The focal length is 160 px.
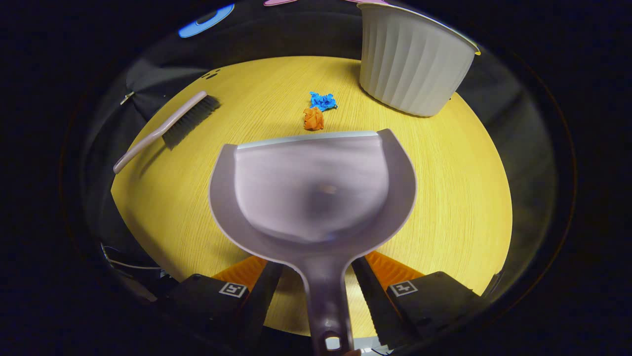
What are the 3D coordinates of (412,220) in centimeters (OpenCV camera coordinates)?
(10.5, 4.8, 14.7)

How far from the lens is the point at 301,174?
16.3cm

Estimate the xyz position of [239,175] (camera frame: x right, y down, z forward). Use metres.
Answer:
(-0.088, -0.008, 0.165)

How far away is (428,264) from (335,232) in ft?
0.40

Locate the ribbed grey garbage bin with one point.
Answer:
(414,64)

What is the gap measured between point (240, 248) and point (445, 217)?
24.0 centimetres

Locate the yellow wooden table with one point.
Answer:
(454, 198)

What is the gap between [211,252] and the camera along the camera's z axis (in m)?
0.13

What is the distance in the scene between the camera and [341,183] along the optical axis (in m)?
0.16

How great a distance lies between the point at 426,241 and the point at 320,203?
0.430ft

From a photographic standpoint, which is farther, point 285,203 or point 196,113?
point 196,113

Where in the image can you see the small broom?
[168,123]

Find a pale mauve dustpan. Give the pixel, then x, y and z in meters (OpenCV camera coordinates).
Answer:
(316, 183), at (-0.001, 0.001, 0.160)

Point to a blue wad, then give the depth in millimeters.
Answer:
(323, 100), 206 millimeters

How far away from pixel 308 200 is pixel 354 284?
0.360 feet

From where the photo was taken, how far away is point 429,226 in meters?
0.14

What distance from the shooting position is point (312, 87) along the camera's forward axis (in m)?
0.26

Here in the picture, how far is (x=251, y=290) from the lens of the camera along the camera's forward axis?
7.1 centimetres

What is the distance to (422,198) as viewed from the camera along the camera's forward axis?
156 mm

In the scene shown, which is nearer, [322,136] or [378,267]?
[378,267]

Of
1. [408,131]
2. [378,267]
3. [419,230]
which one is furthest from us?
[408,131]

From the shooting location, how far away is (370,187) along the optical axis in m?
0.16

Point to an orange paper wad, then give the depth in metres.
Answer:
[313, 119], 0.197 metres
